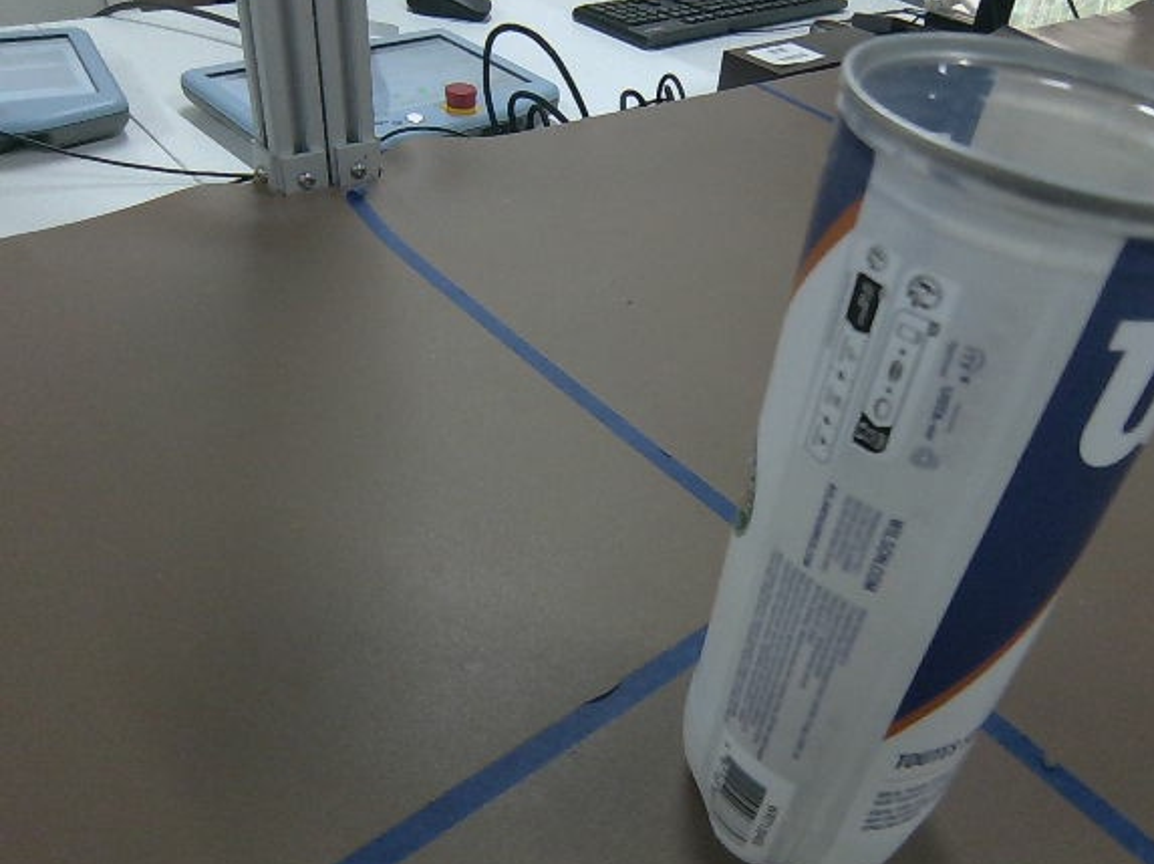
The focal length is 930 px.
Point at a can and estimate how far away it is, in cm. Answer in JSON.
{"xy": [1040, 222], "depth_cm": 13.3}
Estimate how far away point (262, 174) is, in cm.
53.5
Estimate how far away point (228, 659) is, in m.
0.301
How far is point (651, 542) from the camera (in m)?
0.363
